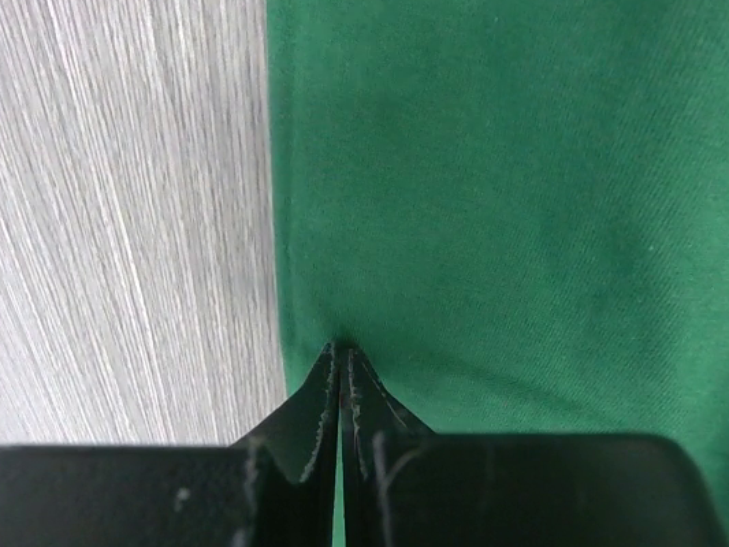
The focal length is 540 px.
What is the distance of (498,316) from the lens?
128 mm

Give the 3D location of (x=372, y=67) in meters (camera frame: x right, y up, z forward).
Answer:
(0.002, 0.043, 0.113)

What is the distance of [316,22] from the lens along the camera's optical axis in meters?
0.112

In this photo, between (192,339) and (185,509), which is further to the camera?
(192,339)

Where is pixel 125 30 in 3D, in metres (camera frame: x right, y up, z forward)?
(-0.059, 0.060, 0.131)

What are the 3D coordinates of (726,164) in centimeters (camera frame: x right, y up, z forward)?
(6.2, 1.9, 9.3)

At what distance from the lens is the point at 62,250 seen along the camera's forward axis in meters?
0.186

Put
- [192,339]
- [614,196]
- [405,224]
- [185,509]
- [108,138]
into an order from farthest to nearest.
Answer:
[192,339], [108,138], [405,224], [614,196], [185,509]

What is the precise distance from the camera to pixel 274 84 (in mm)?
122

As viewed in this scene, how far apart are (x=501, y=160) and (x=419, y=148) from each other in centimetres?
1.8

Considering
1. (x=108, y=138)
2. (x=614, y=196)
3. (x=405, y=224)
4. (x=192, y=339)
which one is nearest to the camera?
(x=614, y=196)

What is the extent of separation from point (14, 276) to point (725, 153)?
232mm

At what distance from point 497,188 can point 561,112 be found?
0.064 feet

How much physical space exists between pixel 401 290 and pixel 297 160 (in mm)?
41

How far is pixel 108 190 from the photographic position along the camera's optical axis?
0.162 metres

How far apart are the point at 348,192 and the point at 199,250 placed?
0.055 meters

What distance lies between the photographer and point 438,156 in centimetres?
11.7

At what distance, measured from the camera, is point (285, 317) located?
0.517ft

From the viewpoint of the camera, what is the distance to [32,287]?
206 millimetres

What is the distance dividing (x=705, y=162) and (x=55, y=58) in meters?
0.157

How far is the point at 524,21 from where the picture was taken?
0.097m

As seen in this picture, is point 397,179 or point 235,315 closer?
point 397,179

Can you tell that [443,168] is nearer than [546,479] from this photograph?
No
